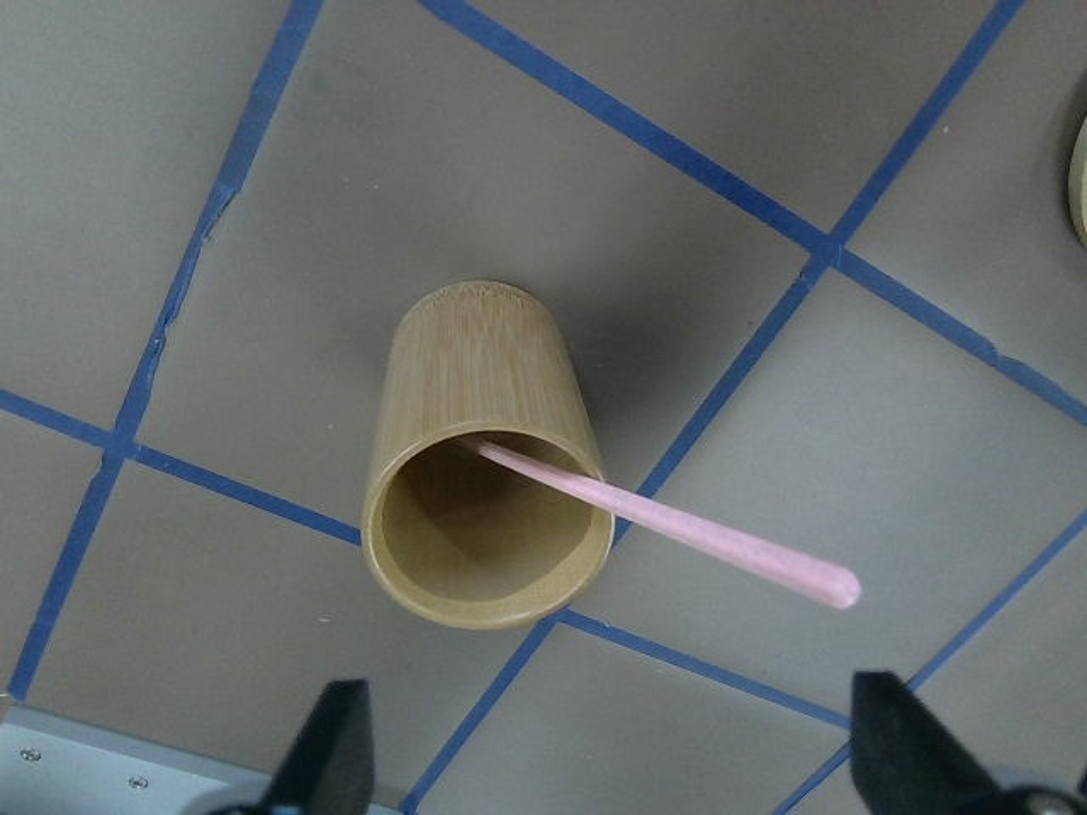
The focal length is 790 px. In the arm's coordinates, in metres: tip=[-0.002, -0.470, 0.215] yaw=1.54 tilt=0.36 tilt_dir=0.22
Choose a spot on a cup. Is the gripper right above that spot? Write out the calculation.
Cup: pixel (473, 544)
Where the gripper would land: (527, 330)
Error right in the image ~ -0.028 m
Error up in the image ~ -0.056 m
Image right, in the arm's axes = (cos(yaw), sin(yaw)) = (cos(1.54), sin(1.54)) = (0.031, 1.000)
Image up, in the arm's axes = (-sin(yaw), cos(yaw)) = (-1.000, 0.031)
Move = error right * image right + error up * image up = -0.028 * (0.031, 1.000) + (-0.056) * (-1.000, 0.031) = (0.055, -0.030) m
Target = tip + move = (-0.002, -0.470) + (0.055, -0.030) = (0.053, -0.500) m
Distance to move = sqrt(0.055**2 + (-0.030)**2) = 0.063 m
Lined up (within 0.02 m)? 0.063 >= 0.02, so no
